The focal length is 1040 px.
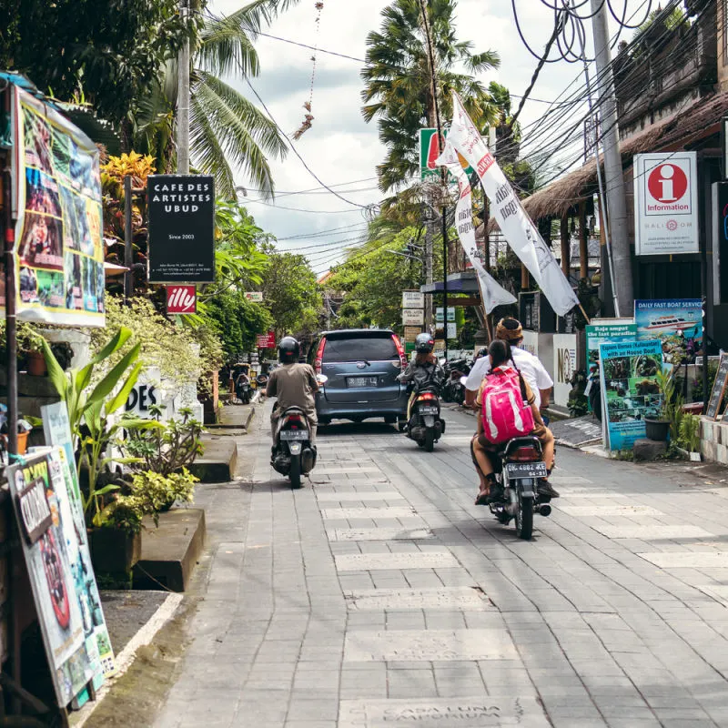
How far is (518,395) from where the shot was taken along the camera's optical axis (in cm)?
887

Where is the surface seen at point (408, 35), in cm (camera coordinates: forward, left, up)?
(3800, -161, 1196)

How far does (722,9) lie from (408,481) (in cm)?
912

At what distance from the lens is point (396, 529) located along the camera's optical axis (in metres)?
9.41

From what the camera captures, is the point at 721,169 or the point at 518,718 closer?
the point at 518,718

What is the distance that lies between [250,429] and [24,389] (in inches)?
602

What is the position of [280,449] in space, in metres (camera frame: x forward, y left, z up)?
(12.47, 1.00, -1.02)

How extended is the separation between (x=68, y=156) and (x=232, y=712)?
2.89m

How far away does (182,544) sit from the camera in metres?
7.62

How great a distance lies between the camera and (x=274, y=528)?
975cm

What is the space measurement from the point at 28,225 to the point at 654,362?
38.8 ft

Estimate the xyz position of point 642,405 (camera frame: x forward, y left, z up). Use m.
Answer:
(15.12, -4.03, -0.60)

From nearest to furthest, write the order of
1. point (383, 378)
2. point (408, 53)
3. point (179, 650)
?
point (179, 650) → point (383, 378) → point (408, 53)

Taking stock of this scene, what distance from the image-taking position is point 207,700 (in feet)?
16.4

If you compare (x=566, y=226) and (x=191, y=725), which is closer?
(x=191, y=725)

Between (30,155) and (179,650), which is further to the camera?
(179,650)

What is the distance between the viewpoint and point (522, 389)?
356 inches

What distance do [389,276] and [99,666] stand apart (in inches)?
2213

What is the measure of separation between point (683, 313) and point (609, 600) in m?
9.77

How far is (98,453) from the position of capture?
278 inches

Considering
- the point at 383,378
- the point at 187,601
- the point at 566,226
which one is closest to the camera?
the point at 187,601

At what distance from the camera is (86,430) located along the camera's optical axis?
7266 millimetres

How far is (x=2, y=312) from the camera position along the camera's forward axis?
5.20 m
